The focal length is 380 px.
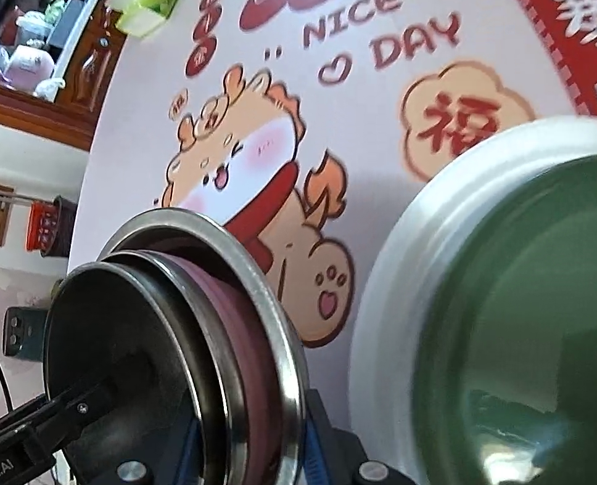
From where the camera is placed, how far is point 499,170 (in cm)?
15.9

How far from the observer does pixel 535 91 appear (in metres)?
0.17

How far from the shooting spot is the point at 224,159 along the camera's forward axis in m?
0.32

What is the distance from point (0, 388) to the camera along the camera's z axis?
1190 millimetres

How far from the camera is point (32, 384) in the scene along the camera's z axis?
1314 millimetres

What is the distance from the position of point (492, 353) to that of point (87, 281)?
17.5 cm

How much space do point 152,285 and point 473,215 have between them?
0.462ft

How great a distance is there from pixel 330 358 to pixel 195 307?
12.3 centimetres

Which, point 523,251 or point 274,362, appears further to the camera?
point 523,251

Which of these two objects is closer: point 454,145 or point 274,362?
point 274,362

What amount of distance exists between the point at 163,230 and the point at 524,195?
15.0cm

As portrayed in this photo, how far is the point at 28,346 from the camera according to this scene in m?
1.17

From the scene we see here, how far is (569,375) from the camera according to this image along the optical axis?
0.12 m

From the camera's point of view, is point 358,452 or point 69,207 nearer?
point 358,452

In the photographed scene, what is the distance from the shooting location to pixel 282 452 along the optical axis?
0.341 ft

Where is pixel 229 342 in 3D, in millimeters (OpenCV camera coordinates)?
(-20, 29, 107)

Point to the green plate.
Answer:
[575,370]

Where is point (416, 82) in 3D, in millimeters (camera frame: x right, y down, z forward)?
(78, -105, 221)
